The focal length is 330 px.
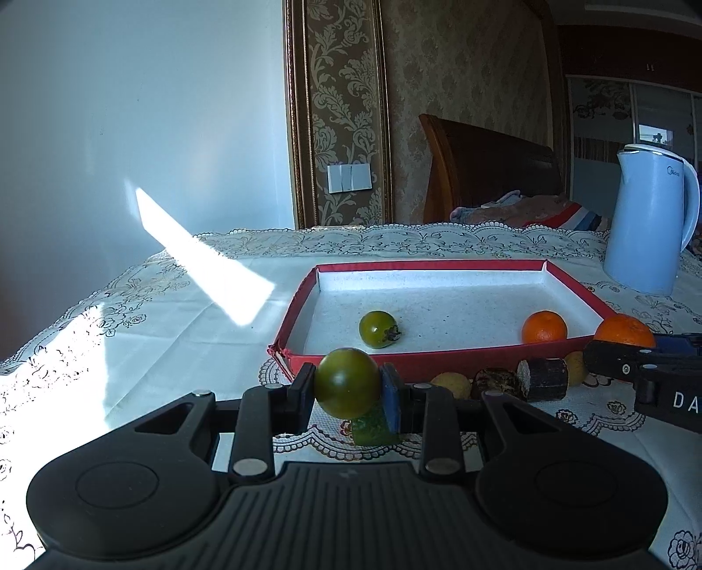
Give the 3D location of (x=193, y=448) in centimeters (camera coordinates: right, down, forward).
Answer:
(-3.6, 3.7, 6.6)

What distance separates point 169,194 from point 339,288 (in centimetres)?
65.3

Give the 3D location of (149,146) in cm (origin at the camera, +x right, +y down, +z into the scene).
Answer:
(-52.4, -38.7, 69.6)

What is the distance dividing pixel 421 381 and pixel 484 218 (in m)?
1.091

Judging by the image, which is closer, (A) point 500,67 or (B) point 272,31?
(B) point 272,31

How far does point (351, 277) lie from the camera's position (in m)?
0.401

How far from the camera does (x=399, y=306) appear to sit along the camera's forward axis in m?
0.361

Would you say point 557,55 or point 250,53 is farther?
point 557,55

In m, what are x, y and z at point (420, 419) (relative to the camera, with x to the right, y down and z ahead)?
(0.023, 0.040, 0.098)

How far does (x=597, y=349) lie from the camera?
0.140 metres

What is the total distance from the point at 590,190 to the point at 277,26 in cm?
345.2

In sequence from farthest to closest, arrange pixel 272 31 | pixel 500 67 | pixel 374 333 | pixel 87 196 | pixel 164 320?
1. pixel 500 67
2. pixel 272 31
3. pixel 87 196
4. pixel 164 320
5. pixel 374 333

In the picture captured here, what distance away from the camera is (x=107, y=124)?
1.978ft

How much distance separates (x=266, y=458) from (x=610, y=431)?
23.8 centimetres

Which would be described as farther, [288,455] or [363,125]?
[363,125]

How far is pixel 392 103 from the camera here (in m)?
1.105

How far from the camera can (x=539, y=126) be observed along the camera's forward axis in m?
2.029

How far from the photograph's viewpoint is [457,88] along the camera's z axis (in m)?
1.318

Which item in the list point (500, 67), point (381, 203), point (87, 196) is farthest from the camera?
point (500, 67)

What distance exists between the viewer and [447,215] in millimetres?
1272

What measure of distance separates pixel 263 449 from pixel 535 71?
2927 millimetres

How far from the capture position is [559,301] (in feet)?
1.132

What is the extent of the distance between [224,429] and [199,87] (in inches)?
36.99
